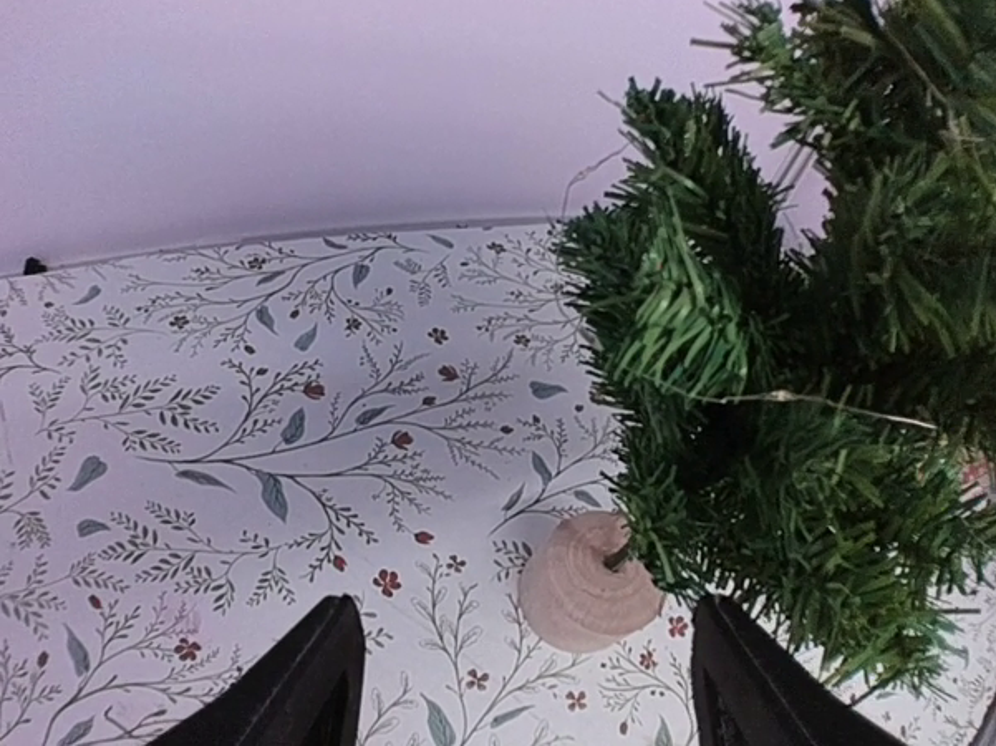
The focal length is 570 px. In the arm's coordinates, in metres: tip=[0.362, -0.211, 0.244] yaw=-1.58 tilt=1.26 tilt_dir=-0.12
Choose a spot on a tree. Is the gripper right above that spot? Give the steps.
Tree: at (870, 365)
Spot straight below the gripper: (389, 732)
Offset right in the picture ≈ 0.085 m
Offset up in the picture ≈ 0.060 m
Picture right, in the arm's axes = (cos(yaw), sin(yaw)) = (cos(-1.58), sin(-1.58)) = (-0.009, -1.000)
Picture up, in the arm's axes = (-sin(yaw), cos(yaw)) = (1.000, -0.009)
Move = offset right * picture right + offset up * picture up = 0.085 * (-0.009, -1.000) + 0.060 * (1.000, -0.009) = (0.059, -0.086) m
New position = tip + move = (0.362, -0.211) + (0.059, -0.086) = (0.421, -0.297) m
Length of the move = sqrt(0.059^2 + (-0.086)^2) = 0.104 m
Lined up (within 0.02 m)? 0.104 >= 0.02, so no
